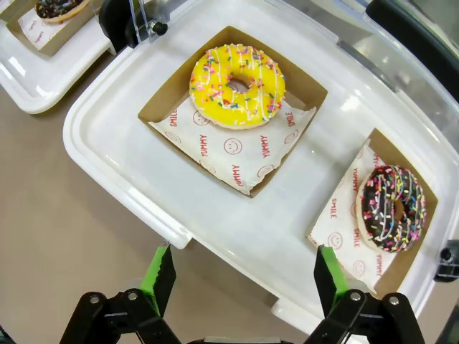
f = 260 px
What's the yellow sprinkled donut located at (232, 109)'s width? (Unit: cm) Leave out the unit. 9.3
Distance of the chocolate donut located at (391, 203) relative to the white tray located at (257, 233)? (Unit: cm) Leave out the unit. 13.9
